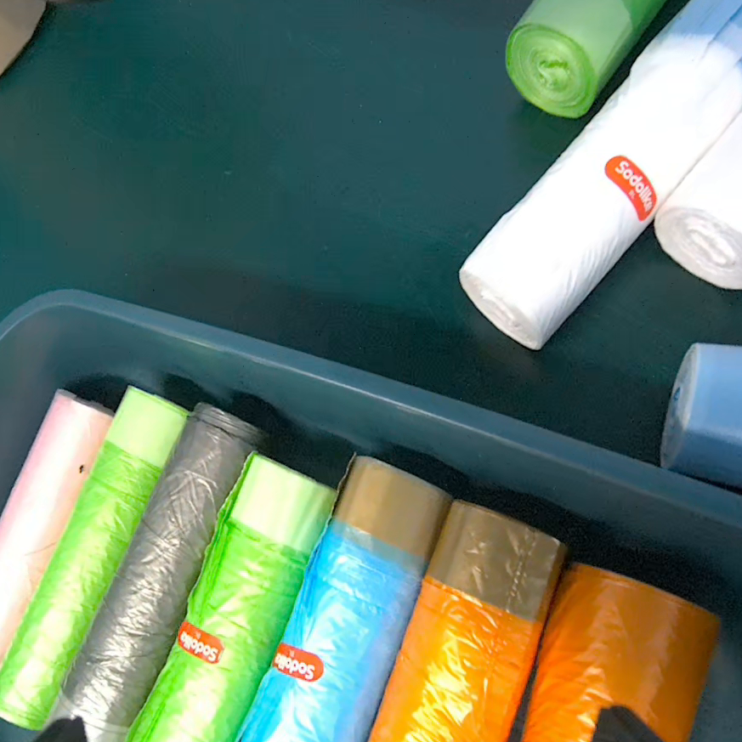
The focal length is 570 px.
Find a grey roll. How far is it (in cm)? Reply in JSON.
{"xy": [119, 659], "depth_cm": 23.6}
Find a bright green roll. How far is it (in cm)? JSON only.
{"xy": [589, 14], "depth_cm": 23.6}
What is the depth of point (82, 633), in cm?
25.7
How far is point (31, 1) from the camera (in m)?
0.431
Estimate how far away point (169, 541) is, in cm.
24.2
